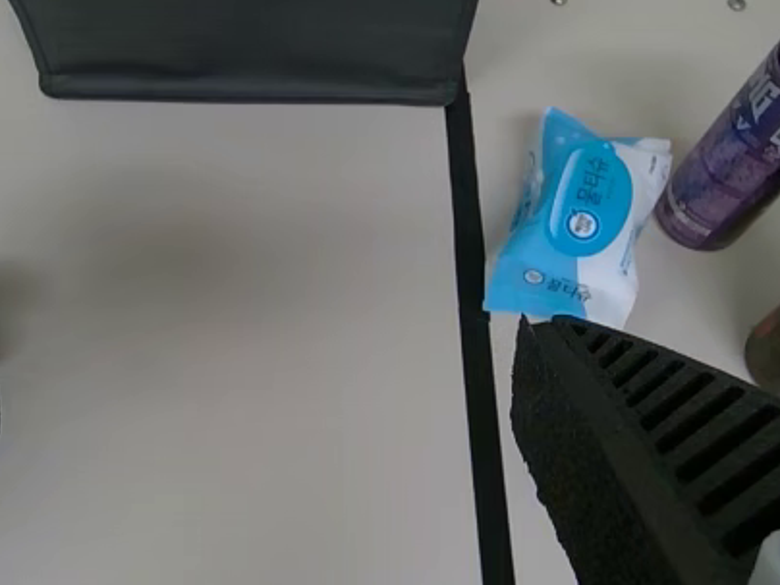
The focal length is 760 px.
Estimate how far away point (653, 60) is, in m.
0.569
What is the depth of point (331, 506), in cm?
42.6
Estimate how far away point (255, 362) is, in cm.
46.1
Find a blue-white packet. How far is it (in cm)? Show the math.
Position in the image: (591, 190)
Opposite edges: (518, 208), (633, 240)
Span in pixels = sqrt((633 - 518)^2 + (240 - 208)^2) = 119 px
Real span: about 7.2 cm
Distance from the camera = focal length * real span / span in pixels = 760 * 7.2 / 119 = 46.0 cm
